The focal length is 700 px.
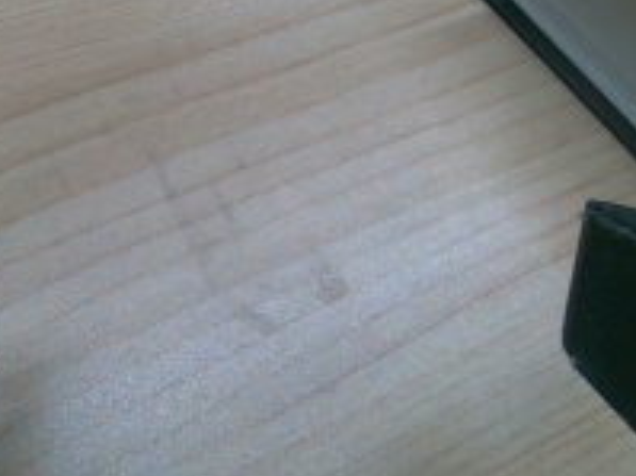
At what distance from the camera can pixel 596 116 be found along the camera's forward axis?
16.9 centimetres

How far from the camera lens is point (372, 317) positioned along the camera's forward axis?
0.442ft

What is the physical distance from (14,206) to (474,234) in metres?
0.092

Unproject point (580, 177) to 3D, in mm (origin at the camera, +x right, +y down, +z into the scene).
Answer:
(55, -13, 161)

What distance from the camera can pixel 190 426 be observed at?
4.65 inches

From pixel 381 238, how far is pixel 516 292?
2.8 centimetres

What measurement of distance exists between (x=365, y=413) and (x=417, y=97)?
0.238 feet

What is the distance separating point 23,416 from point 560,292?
104 mm

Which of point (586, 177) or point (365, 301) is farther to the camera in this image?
point (586, 177)

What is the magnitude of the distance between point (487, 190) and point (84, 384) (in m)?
0.091

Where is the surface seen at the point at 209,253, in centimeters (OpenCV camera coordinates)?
(-2.1, 0.3, 13.2)

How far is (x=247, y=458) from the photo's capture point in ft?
0.388

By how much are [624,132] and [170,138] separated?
100 mm

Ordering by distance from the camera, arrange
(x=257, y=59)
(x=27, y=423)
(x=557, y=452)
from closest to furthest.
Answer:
(x=27, y=423) < (x=557, y=452) < (x=257, y=59)

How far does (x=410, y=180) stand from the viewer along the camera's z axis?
5.93 inches

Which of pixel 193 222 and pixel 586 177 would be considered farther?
pixel 586 177

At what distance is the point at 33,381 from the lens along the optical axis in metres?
0.115

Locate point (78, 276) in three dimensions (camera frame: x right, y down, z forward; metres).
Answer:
(-0.045, 0.007, 0.124)

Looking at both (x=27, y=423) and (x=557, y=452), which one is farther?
(x=557, y=452)

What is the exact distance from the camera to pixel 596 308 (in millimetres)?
93

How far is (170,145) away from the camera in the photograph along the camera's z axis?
141 millimetres

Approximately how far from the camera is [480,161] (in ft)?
0.515

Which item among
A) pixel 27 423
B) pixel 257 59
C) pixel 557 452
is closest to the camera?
pixel 27 423
